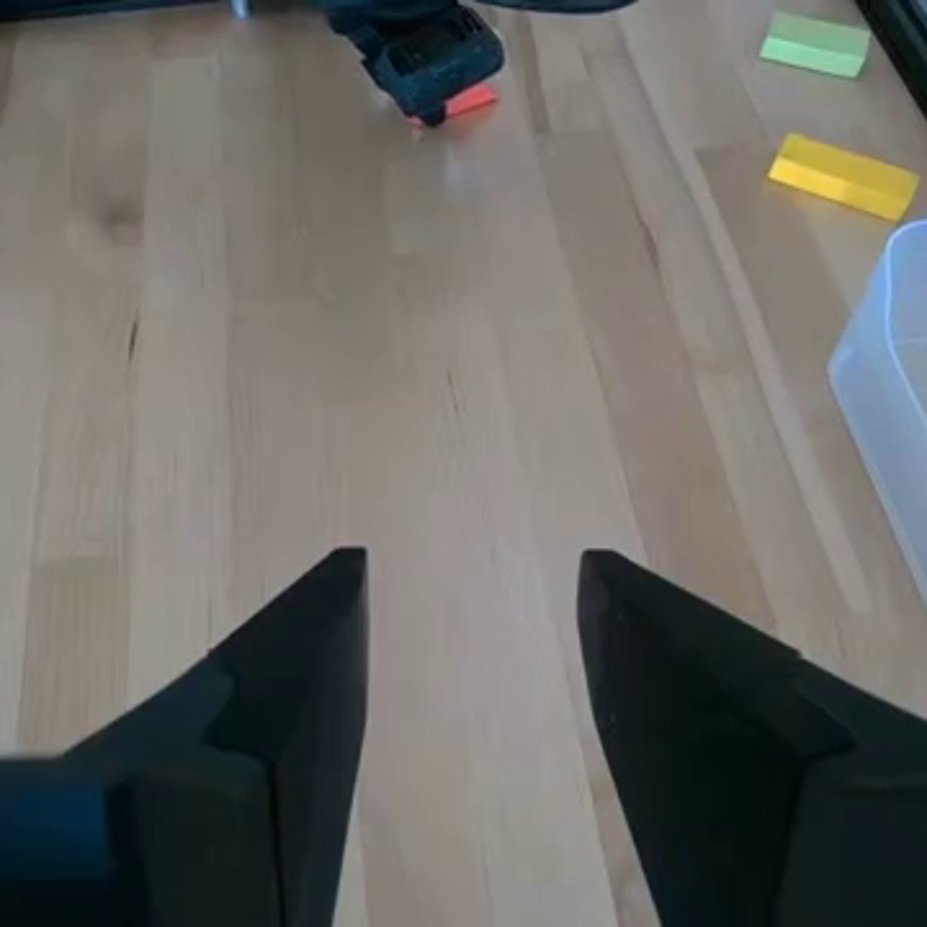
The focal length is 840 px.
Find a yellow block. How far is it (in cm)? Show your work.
Pixel: (830, 171)
Edge pixels: (778, 154), (910, 198)
Apparent span = √((910 − 778)² + (198 − 154)²) = 139 px
Real span ≈ 7.4 cm
Depth = focal length × real span / apparent span = 840 × 7.4 / 139 = 44.7 cm
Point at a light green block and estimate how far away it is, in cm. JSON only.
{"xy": [822, 47], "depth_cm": 52.1}
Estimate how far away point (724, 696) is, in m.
0.070
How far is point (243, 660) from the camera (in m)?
0.076
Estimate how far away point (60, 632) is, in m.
0.372
